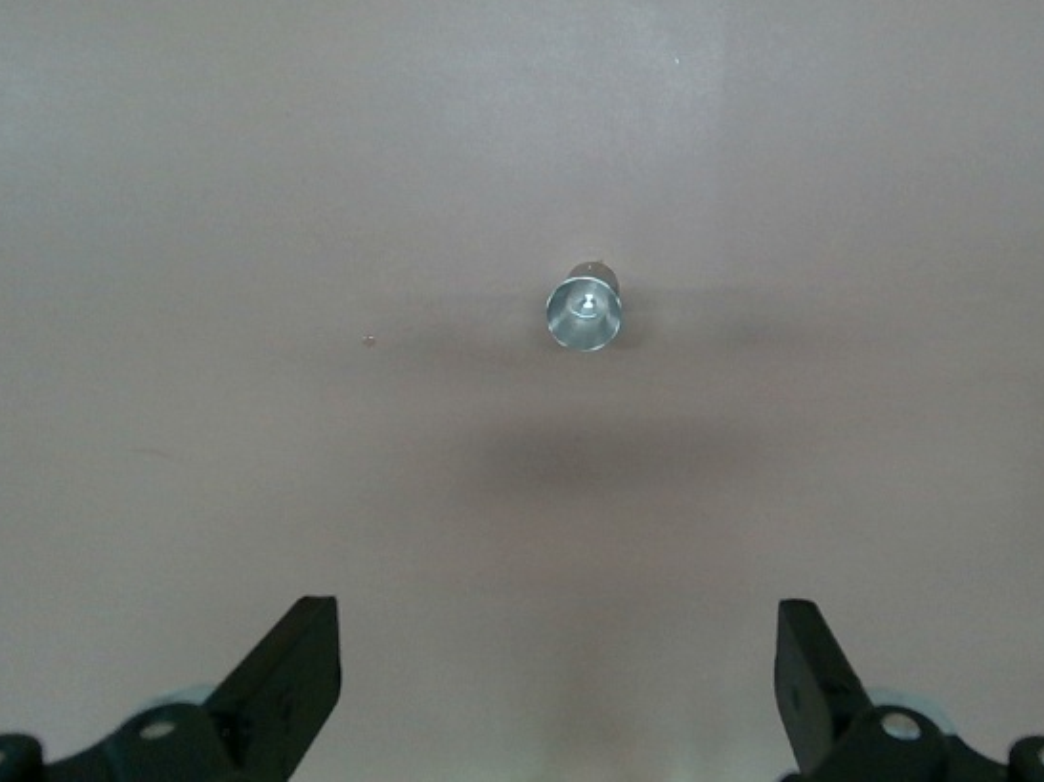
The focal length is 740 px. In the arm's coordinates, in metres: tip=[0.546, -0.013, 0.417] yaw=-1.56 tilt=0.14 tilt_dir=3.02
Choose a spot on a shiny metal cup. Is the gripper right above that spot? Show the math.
Shiny metal cup: pixel (584, 304)
Going straight down, the gripper lands at: (601, 316)
Gap right in the image ≈ -0.011 m
Gap up in the image ≈ 0.006 m
Image right, in the arm's axes = (cos(yaw), sin(yaw)) = (cos(-1.56), sin(-1.56)) = (0.011, -1.000)
Image up, in the arm's axes = (-sin(yaw), cos(yaw)) = (1.000, 0.011)
Move = gap right × image right + gap up × image up = -0.011 × (0.011, -1.000) + 0.006 × (1.000, 0.011) = (0.006, 0.011) m
Goal = tip + move = (0.546, -0.013) + (0.006, 0.011) = (0.552, -0.002) m
Length of the move = √(0.006² + 0.011²) = 0.013 m
Lined up (within 0.02 m)? 0.013 < 0.02, so yes
